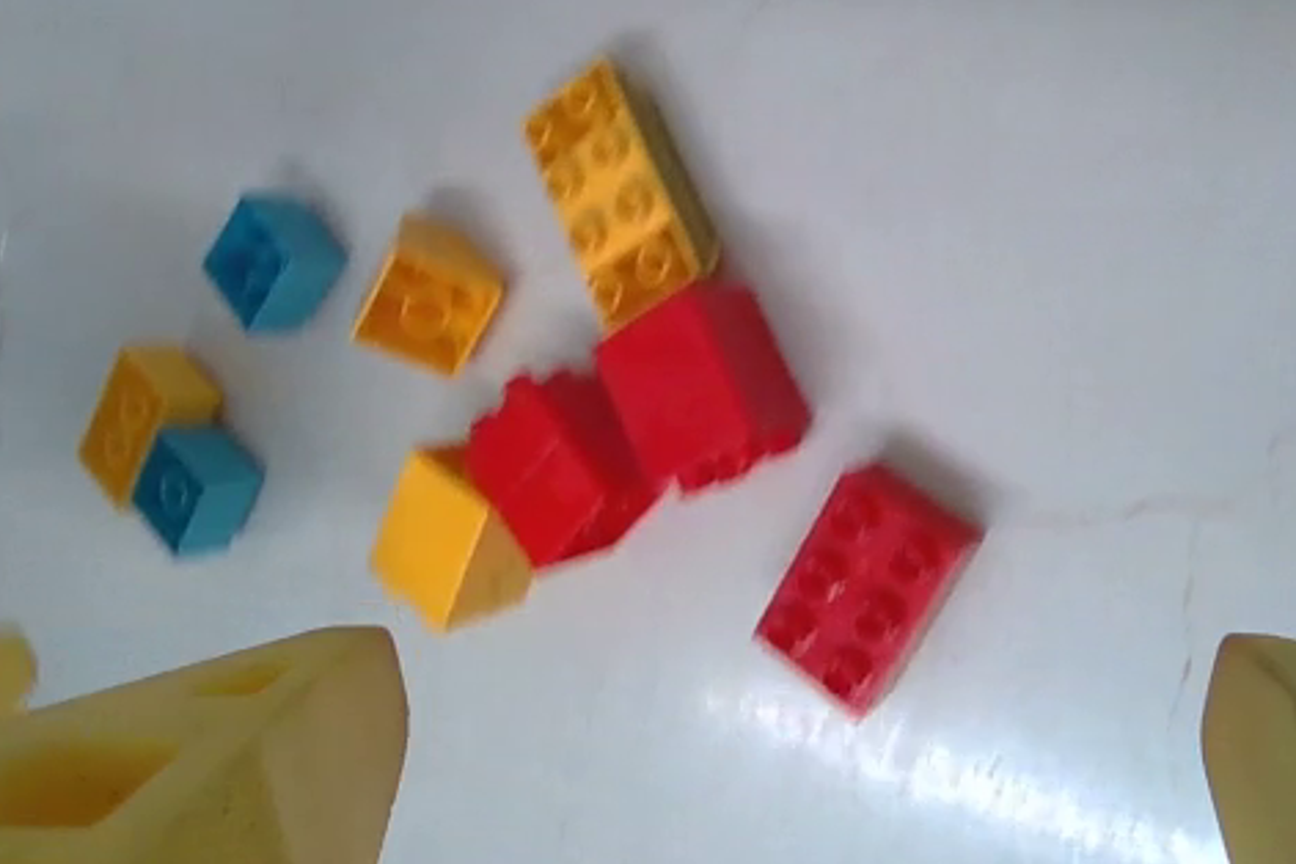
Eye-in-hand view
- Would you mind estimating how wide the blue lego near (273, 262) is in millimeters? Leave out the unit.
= 37
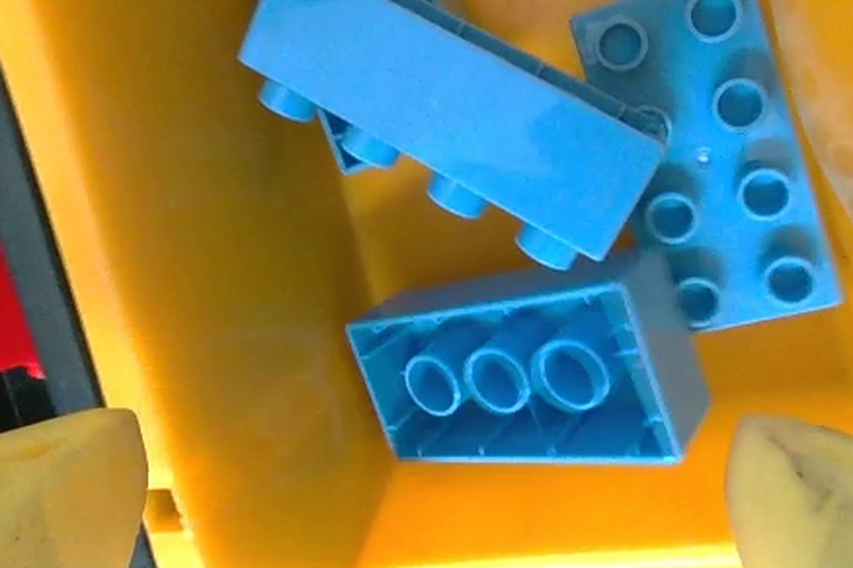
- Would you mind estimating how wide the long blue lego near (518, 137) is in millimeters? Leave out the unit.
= 21
